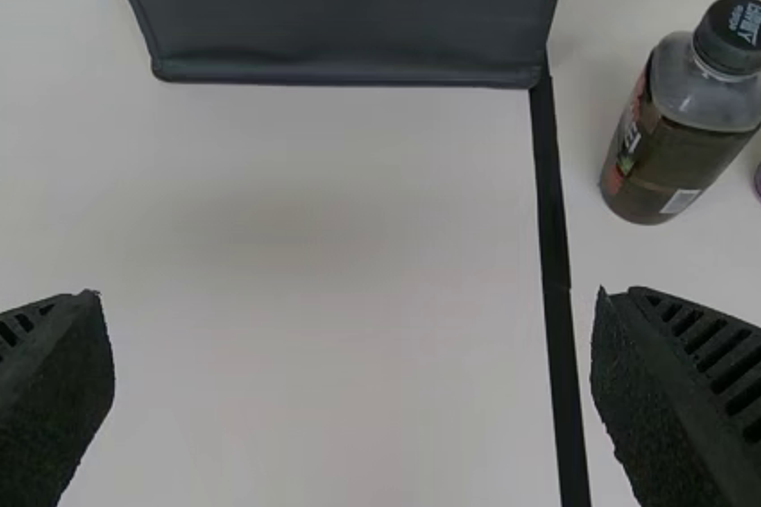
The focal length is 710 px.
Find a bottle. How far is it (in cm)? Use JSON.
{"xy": [697, 104], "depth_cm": 38.3}
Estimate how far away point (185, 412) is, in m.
0.433
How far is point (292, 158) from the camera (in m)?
0.514
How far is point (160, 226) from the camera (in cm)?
48.8
